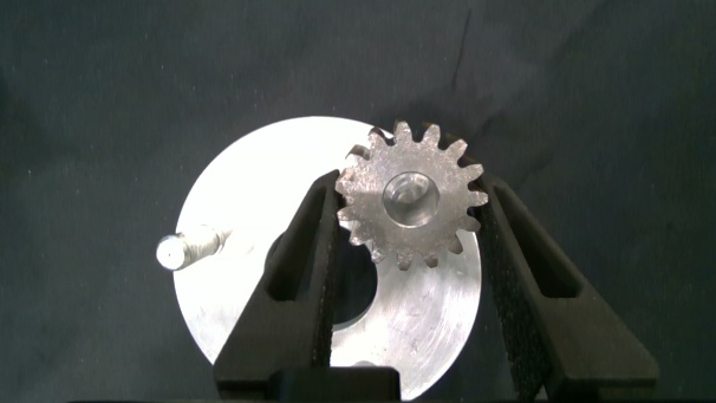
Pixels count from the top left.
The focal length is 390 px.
**Question:** Estimate, in the real 3D scene, the distance from the white disc at pixel (242, 194) to the surface at (460, 225).
**Answer:** 0.097m

**Question:** depth check: the surface at (142, 306) vs the white disc at pixel (242, 194), which is farther
**Answer:** the surface at (142, 306)

**Question:** how far apart the surface at (707, 112) and the surface at (15, 259)
**Answer:** 0.318m

**Question:** In terms of depth, which comes first from the camera: the surface at (15, 259) or the surface at (664, 84)?
**Answer:** the surface at (664, 84)

